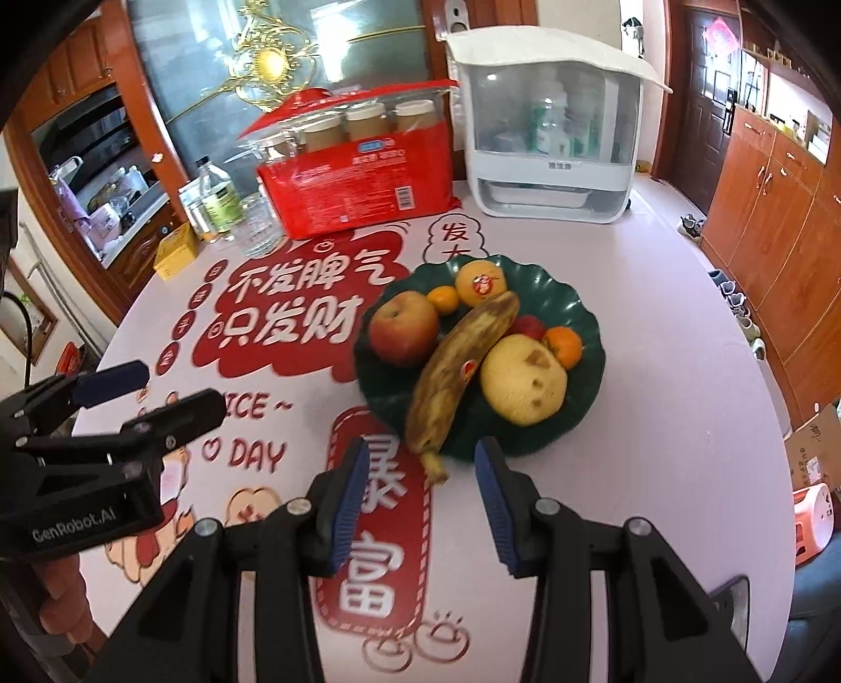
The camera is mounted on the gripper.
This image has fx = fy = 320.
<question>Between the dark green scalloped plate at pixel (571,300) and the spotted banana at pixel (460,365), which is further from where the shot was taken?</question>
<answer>dark green scalloped plate</answer>
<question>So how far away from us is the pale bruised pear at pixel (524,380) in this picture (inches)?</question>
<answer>8.8</answer>
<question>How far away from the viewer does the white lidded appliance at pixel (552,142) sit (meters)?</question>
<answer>0.331</answer>
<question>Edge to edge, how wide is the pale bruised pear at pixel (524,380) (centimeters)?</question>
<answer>7.0</answer>
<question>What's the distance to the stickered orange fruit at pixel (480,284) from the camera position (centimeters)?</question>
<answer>30.4</answer>
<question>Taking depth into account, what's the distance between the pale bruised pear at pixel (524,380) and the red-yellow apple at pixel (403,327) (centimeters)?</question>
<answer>11.1</answer>
